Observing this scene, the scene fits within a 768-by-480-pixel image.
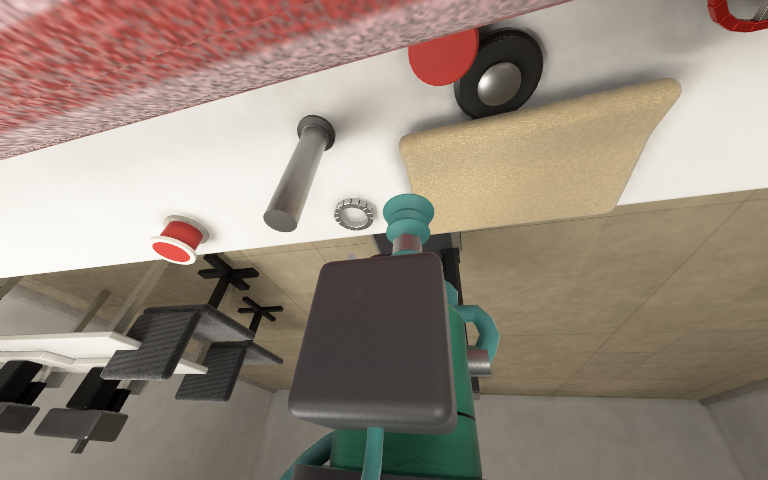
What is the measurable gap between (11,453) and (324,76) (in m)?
4.807

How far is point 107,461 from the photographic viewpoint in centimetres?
336.7

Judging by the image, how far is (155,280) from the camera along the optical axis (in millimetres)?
1755

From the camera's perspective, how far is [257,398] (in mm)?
5853

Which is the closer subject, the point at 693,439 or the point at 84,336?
the point at 84,336

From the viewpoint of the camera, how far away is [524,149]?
365 mm

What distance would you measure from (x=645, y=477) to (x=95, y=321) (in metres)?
7.905

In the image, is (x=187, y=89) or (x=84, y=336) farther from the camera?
(x=84, y=336)

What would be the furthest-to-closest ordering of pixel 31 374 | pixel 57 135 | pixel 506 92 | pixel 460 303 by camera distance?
pixel 31 374 > pixel 460 303 > pixel 506 92 > pixel 57 135

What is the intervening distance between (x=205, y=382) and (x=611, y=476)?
231.50 inches

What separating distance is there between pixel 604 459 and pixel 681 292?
13.210 feet

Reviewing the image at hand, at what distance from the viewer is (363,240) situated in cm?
186.3

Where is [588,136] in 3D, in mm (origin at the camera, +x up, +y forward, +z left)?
(129, 344, -255)

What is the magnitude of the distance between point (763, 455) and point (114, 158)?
6.989 meters

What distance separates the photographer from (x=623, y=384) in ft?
13.505

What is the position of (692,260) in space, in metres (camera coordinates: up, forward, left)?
(-0.133, 1.788, -1.997)

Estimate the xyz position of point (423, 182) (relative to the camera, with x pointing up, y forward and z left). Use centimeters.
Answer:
(8.9, 42.8, -6.1)

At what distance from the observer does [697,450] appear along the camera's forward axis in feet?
13.719

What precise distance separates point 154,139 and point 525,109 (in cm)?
54.8

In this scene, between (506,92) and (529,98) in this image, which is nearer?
(506,92)

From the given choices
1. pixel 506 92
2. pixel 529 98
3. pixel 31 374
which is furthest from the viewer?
pixel 31 374

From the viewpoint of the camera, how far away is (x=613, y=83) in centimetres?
33.4

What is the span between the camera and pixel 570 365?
141.78 inches
